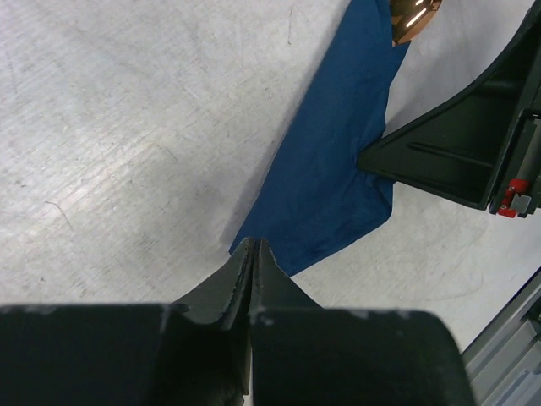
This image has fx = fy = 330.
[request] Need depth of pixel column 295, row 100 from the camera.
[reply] Close to 216 millimetres.
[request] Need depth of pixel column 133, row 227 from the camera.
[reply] Close to 194 millimetres.
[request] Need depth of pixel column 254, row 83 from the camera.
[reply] Close to 206 millimetres.
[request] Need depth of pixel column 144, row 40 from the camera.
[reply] Close to 185 millimetres.
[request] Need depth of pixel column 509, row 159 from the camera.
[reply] Close to 161 millimetres.
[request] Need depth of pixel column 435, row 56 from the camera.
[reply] Close to 245 millimetres.
